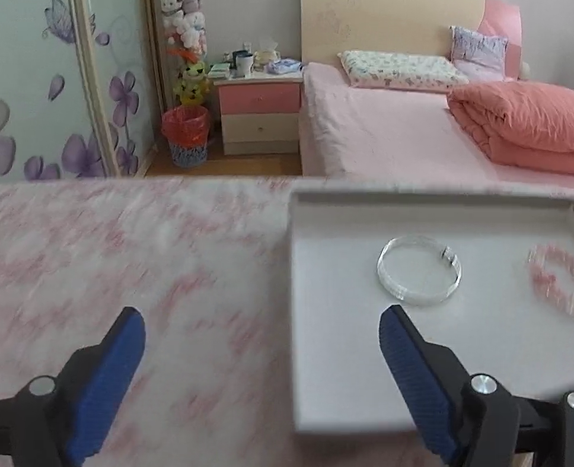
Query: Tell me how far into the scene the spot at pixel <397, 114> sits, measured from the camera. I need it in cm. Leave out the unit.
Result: 140.2
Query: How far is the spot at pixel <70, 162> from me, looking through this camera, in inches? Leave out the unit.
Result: 46.9
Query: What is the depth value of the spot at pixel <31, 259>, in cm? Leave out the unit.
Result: 28.6
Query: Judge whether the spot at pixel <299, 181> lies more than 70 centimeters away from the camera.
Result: no
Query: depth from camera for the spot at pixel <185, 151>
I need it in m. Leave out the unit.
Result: 1.906
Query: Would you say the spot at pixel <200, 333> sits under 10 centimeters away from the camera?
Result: no
